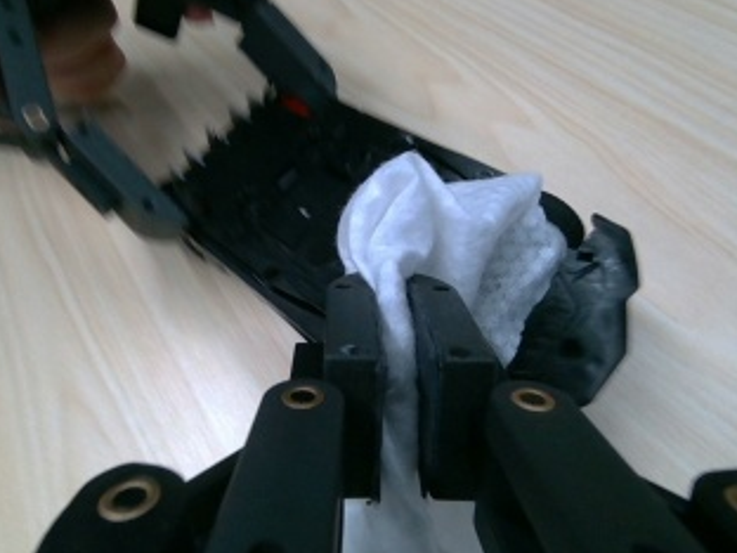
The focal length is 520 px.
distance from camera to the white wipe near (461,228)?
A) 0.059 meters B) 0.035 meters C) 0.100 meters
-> C) 0.100 meters
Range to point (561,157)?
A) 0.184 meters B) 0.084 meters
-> A) 0.184 meters
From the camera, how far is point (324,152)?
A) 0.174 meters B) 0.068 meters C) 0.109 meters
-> A) 0.174 meters
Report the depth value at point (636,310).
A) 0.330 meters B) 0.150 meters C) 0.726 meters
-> B) 0.150 meters
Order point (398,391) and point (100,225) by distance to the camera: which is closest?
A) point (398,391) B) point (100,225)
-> A) point (398,391)
